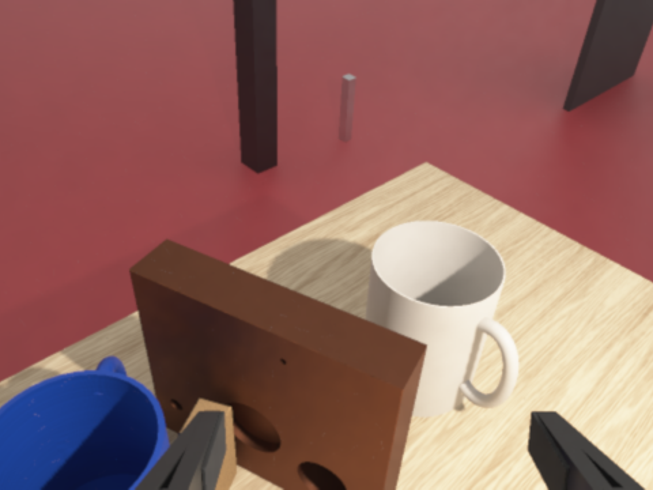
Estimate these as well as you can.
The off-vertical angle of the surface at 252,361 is 0 degrees.
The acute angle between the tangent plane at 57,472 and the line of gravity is 0 degrees.
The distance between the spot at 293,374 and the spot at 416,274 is 18.2 cm.
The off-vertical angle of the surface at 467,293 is 1 degree.
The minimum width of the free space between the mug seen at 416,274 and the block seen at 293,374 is 5.9 cm.
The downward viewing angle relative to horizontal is 39 degrees.
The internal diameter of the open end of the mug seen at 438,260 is 8.7 cm.
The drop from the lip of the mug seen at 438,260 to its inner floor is 10.5 cm.
